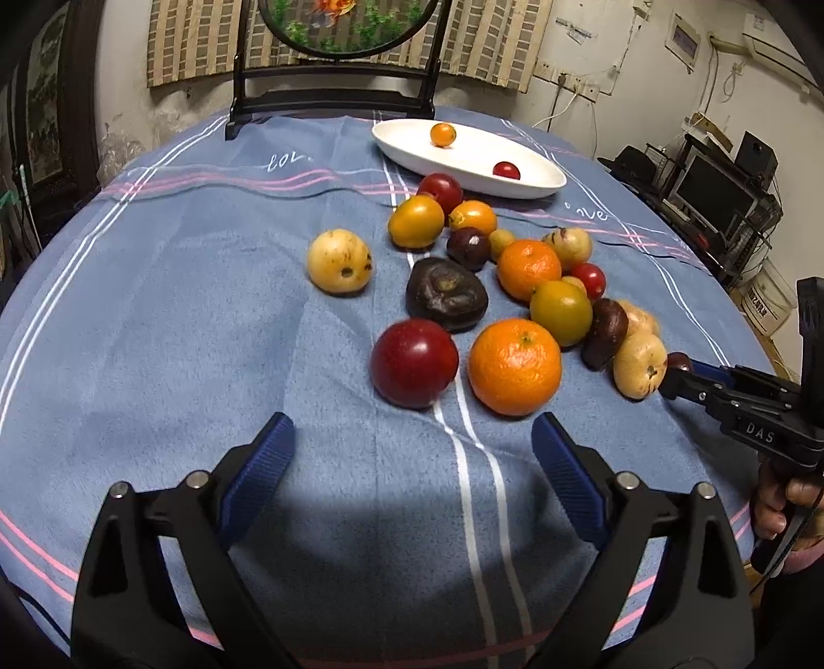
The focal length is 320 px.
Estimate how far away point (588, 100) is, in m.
0.96
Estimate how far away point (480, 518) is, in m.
0.10
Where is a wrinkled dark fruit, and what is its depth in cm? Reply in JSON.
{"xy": [444, 294], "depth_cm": 16.9}
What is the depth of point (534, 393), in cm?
12.9
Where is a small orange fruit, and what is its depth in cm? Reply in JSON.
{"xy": [473, 212], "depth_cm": 22.9}
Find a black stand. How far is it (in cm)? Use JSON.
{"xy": [296, 98], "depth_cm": 42.1}
